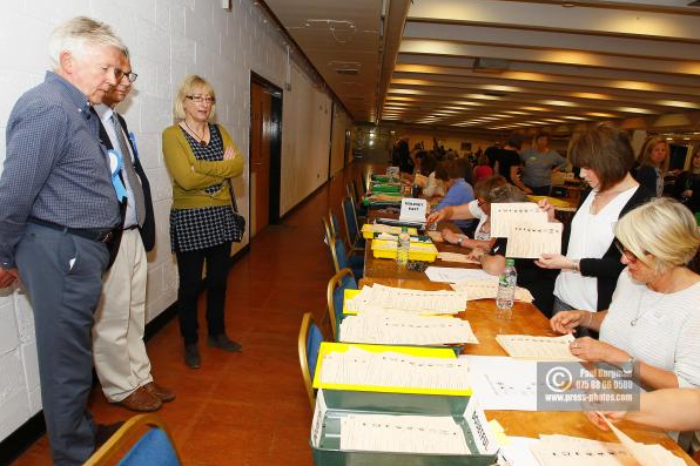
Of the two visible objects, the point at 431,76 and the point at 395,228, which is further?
the point at 431,76

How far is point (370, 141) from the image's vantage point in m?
29.7

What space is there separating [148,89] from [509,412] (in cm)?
269

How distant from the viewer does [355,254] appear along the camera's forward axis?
3996 millimetres

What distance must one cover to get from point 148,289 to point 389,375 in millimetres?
2256

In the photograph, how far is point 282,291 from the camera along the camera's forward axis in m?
4.13

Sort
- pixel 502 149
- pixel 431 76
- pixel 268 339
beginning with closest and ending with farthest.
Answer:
pixel 268 339
pixel 502 149
pixel 431 76

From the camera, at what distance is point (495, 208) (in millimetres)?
2016

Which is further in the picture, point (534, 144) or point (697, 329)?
point (534, 144)

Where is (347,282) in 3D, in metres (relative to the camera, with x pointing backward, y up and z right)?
(-2.17, -0.24, -0.01)

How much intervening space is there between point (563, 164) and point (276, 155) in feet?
15.8

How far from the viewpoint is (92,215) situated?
1652mm

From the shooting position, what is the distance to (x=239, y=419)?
88.8 inches

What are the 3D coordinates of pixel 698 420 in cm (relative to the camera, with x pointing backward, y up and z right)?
(-113, -47, 87)

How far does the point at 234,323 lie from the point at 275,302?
536 mm

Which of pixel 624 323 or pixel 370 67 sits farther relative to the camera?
pixel 370 67

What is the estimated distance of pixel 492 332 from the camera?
5.51 feet

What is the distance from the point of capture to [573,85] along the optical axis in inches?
371

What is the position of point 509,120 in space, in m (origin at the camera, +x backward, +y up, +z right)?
(-19.38, 4.83, 6.82)

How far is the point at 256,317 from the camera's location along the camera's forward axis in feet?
11.5

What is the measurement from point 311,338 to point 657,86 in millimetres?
10281

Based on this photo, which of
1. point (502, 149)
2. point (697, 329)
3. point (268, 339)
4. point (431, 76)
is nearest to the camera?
point (697, 329)

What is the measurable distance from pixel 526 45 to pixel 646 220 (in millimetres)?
5770
